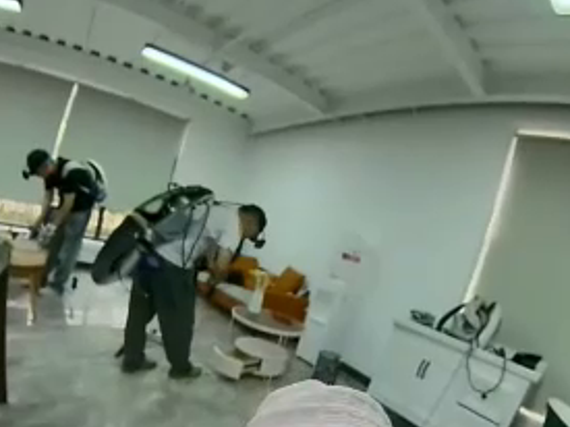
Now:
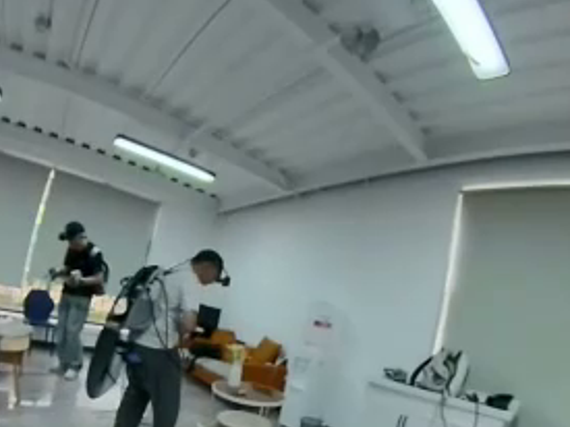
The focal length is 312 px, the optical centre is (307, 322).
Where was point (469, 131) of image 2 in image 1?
[533, 71]
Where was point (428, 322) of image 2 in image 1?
[463, 267]
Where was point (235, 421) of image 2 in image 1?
[252, 348]
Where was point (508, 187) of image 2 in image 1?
[568, 138]
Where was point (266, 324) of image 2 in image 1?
[291, 253]
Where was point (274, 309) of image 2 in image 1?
[301, 238]
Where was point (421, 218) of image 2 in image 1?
[469, 157]
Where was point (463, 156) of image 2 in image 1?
[524, 96]
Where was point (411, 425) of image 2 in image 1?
[433, 372]
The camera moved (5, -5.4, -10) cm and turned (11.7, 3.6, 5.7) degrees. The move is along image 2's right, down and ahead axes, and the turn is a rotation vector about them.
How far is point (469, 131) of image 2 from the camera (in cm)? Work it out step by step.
Match in image 1: (533, 71)
Lens distortion: too large to triangulate
Depth by eye ~ 222.9 cm
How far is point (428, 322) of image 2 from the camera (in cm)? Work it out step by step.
Match in image 1: (463, 267)
Lens distortion: too large to triangulate
Depth by eye ~ 264.1 cm
